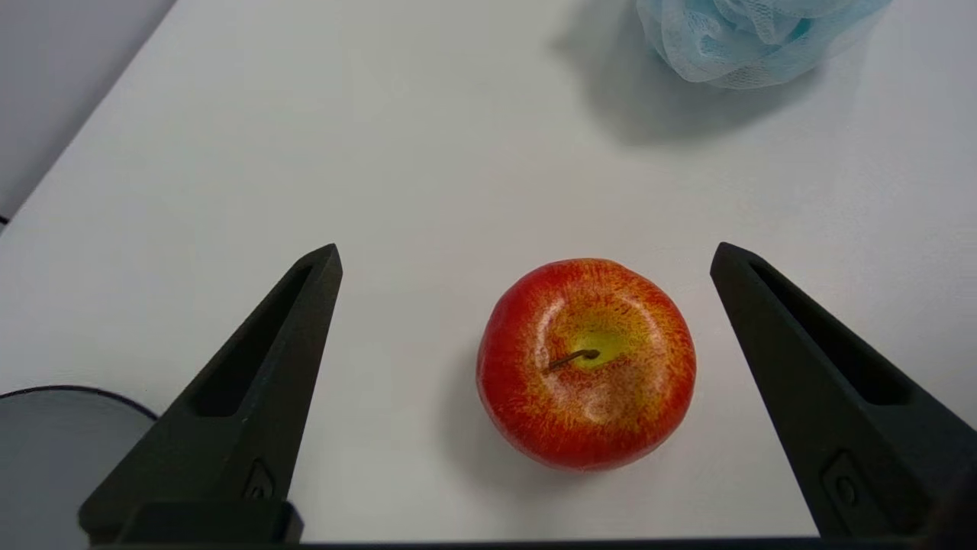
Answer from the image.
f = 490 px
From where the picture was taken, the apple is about 16.3cm away.
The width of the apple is 7.4cm.
